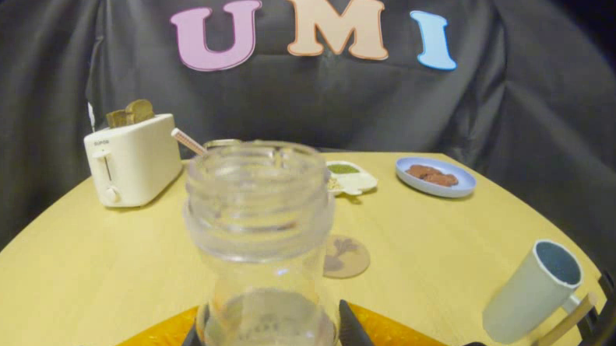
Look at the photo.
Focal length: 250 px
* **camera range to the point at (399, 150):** 0.850 m.
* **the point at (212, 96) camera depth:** 0.693 m.
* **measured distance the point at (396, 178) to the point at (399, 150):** 0.348 m.
